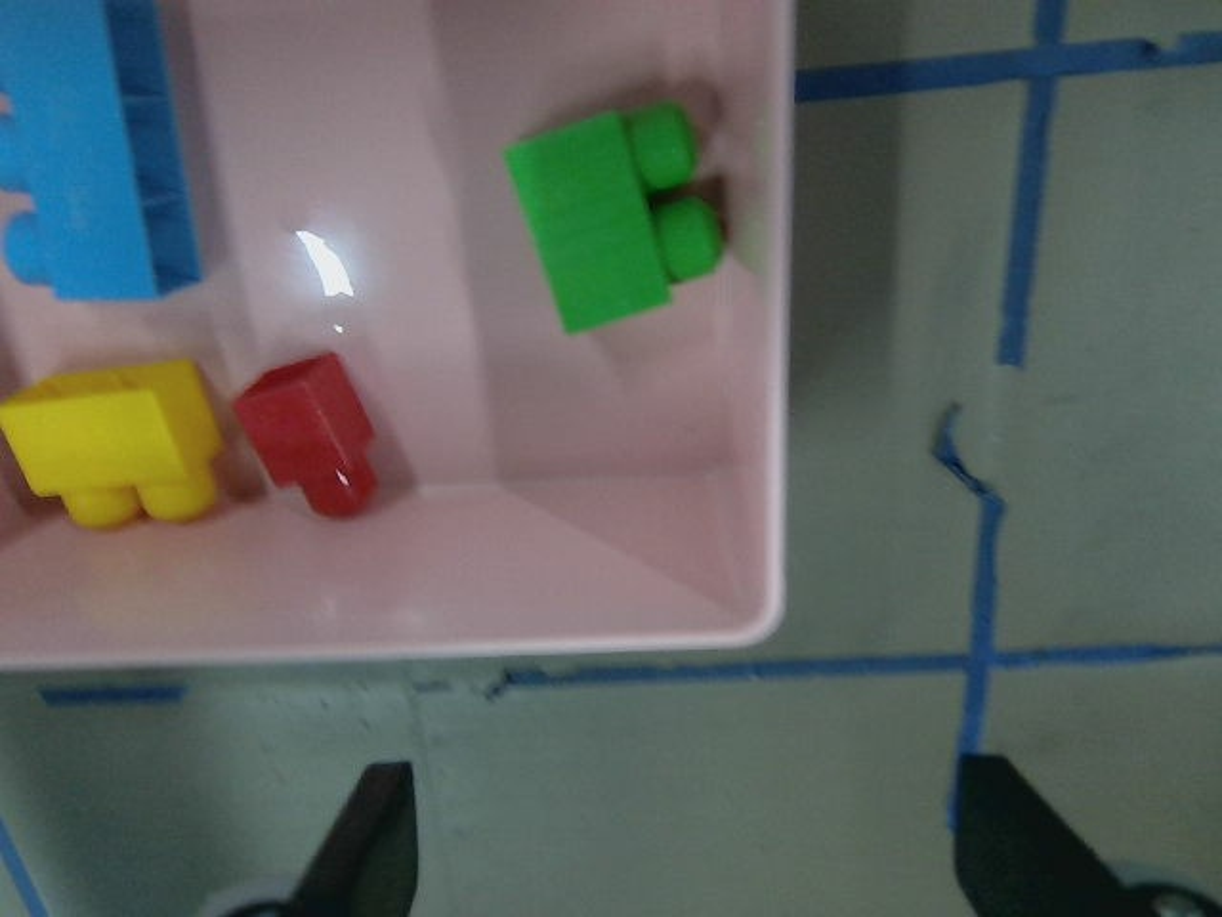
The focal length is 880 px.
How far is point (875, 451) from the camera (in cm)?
34.4
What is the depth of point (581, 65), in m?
0.291
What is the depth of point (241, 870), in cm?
44.9
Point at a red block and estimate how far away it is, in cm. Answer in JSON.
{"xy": [302, 419], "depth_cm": 31.9}
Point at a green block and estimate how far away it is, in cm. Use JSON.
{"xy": [613, 256], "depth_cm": 28.3}
